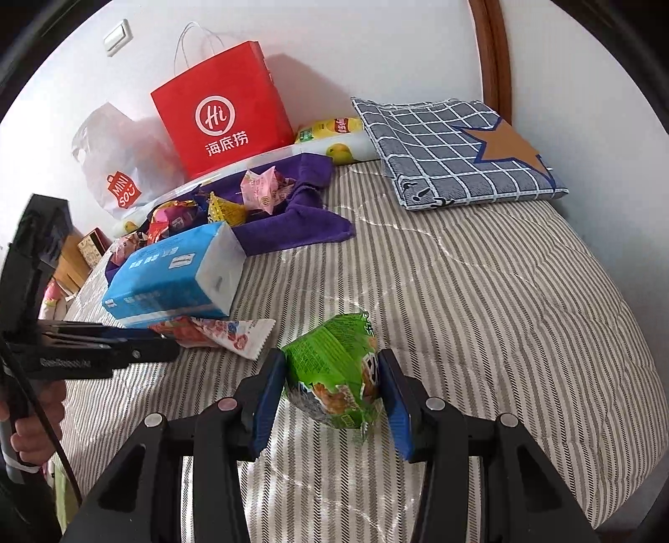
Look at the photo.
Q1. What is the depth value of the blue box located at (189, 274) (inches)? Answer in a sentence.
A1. The blue box located at (189, 274) lies at roughly 7.2 inches from the camera.

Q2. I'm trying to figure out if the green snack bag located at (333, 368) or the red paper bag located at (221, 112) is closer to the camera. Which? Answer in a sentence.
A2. Looking at the green snack bag located at (333, 368) and the red paper bag located at (221, 112), the camera sits closer to the green snack bag.

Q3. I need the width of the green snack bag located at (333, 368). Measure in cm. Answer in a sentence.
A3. Measured across, the green snack bag located at (333, 368) comes to 3.9 centimetres.

